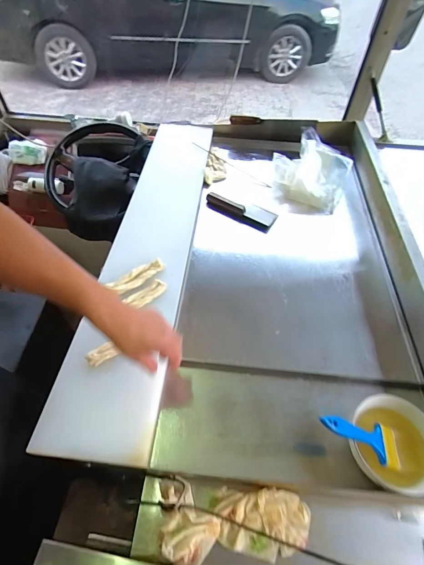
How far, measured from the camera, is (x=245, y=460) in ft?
1.816

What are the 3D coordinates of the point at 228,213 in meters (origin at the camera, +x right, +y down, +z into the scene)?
(0.044, -0.186, 0.850)

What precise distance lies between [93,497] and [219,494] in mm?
840

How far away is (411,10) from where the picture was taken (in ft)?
4.081

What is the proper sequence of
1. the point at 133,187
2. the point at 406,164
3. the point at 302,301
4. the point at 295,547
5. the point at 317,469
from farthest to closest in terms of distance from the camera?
the point at 406,164, the point at 133,187, the point at 302,301, the point at 317,469, the point at 295,547

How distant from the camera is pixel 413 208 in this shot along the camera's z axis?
119.8cm

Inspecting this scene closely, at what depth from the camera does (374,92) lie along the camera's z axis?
109.9 centimetres

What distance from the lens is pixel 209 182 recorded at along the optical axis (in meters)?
0.938

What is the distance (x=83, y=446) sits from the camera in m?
0.469

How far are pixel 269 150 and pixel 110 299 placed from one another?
2.899 ft

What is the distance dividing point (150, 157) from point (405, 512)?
1.061 metres

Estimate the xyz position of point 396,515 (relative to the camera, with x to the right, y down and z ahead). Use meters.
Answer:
(0.285, 0.360, 0.486)

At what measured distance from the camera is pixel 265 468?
548 mm

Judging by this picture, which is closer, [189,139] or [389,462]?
[389,462]

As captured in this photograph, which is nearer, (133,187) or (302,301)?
(302,301)

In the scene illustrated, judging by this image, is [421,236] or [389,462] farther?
[421,236]

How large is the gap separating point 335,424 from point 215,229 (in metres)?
0.633

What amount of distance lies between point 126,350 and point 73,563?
0.279 m

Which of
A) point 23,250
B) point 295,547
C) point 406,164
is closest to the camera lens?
point 23,250

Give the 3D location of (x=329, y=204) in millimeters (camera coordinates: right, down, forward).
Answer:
(323, -215, 868)

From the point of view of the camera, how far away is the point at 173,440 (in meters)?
0.503

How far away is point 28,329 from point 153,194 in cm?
62.1

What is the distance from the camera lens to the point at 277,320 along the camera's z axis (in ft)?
2.101
